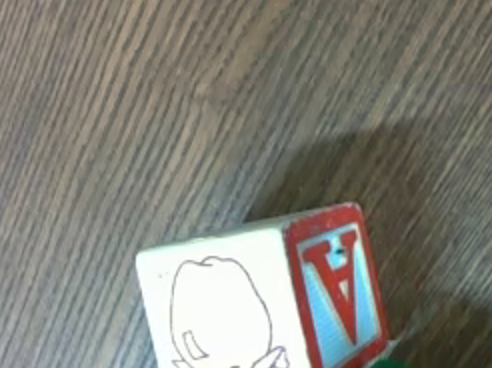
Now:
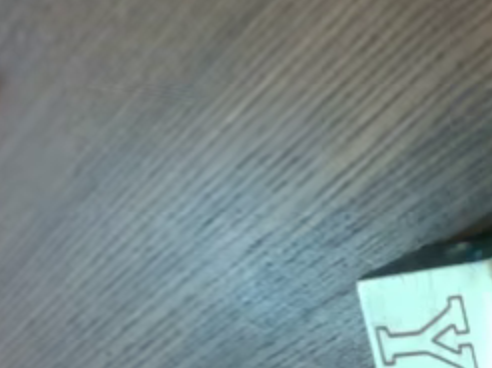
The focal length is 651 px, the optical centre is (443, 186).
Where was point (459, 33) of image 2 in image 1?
[146, 217]
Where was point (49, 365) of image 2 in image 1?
out of view
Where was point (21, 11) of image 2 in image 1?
out of view
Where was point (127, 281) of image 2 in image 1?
out of view
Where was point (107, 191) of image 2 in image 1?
out of view
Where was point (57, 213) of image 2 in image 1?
out of view
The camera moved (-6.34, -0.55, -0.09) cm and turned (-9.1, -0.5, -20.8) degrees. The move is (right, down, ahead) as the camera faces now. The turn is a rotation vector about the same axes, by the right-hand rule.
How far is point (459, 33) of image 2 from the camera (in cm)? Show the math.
Same point in image 1: (146, 217)
Lens distortion: small
Corrected for the turn = (146, 217) rotated by (9.1, 0.5, 20.8) degrees = (175, 7)
Shift in x = 175 − 459 = -284 px
Pixels from centre = 175 − 443 = -268 px
Depth = (focal length × move right − pixels from centre × move ahead) ÷ shift = (651 × (-6.34) − (-268) × (-0.09)) ÷ (-284) = (-4127.34 − 24.12) ÷ (-284) = -4151.46 ÷ (-284) = 14.6 cm
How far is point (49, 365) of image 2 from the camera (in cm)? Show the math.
Same point in image 1: out of view, so can't triangulate
Depth ≈ 21.1 cm
